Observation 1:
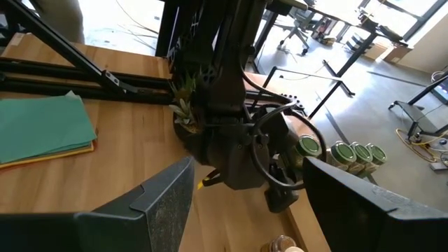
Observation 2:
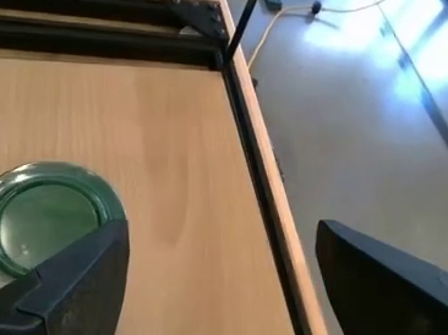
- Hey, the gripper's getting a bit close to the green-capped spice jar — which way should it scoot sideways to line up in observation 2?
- Left
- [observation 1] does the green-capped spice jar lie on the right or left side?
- Right
